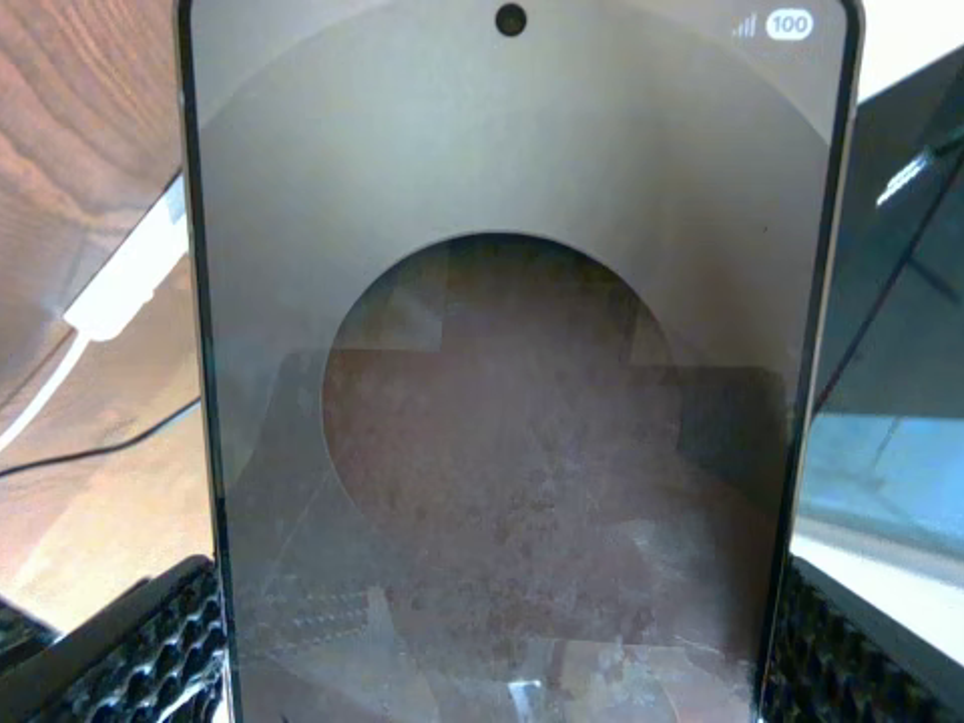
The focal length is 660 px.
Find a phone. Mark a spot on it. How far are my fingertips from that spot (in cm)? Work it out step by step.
Where the fingertips would meet: pixel (488, 593), depth: about 9.5 cm
Phone: pixel (515, 183), depth: about 7.8 cm
Forward = object depth - fingertip depth = 7.8 - 9.5 = -1.7 cm
Right of the fingertips: about 0.3 cm
Down from the fingertips: about -5.5 cm
Distance = sqrt(forward^2 + right^2 + down^2) = sqrt((-1.7)^2 + 0.3^2 + (-5.5)^2) = 5.8 cm
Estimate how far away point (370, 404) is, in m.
0.085
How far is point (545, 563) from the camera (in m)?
0.090
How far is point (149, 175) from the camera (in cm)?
49.2
